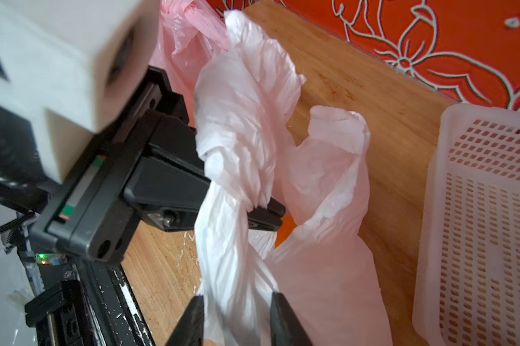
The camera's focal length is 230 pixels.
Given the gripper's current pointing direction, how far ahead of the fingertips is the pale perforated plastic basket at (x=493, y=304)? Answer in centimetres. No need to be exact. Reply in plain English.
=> The axial distance from the jaws to the pale perforated plastic basket at (x=493, y=304) is 15 cm.
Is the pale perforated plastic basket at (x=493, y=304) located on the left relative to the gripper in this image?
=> nope
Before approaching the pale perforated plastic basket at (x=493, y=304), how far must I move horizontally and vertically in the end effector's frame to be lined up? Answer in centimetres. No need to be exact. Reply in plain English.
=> The alignment correction needed for the pale perforated plastic basket at (x=493, y=304) in the gripper frame is 35 cm right and 20 cm down.
